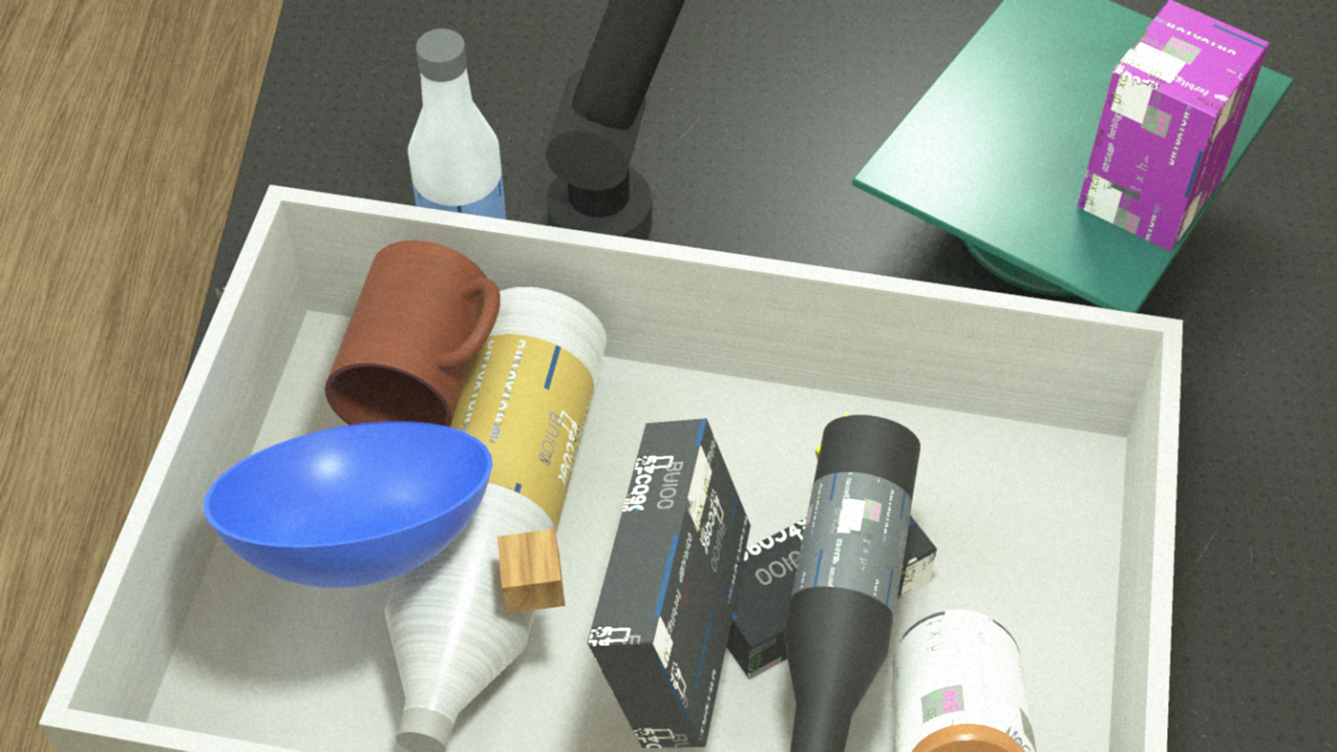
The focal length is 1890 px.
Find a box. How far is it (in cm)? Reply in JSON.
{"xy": [1170, 123], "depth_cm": 117.3}
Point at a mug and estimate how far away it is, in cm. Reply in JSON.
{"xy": [412, 334], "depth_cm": 115.9}
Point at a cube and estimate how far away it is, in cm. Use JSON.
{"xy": [531, 571], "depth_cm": 108.3}
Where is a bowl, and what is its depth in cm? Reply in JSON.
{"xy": [350, 501], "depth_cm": 116.2}
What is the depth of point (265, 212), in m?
1.240
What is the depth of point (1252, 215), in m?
1.401
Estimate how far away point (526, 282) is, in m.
1.266
